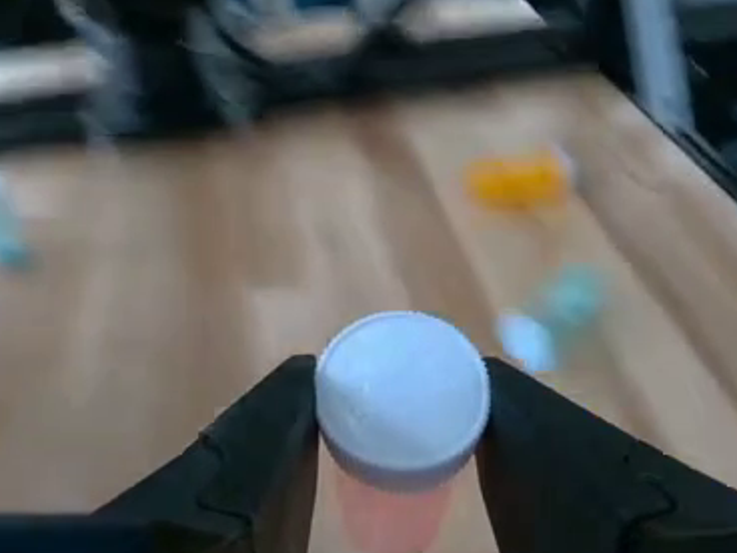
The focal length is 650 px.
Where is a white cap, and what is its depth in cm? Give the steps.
Pixel: (403, 379)
Opposite edges: (402, 313), (402, 489)
Apparent size = 489 − 313 = 176 px
Actual size ≈ 2.6 cm
Distance = focal length × actual size ÷ apparent size = 650 × 2.6 ÷ 176 = 9.6 cm
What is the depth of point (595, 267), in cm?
38.2
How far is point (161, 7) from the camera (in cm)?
46.0
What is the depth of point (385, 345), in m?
0.10
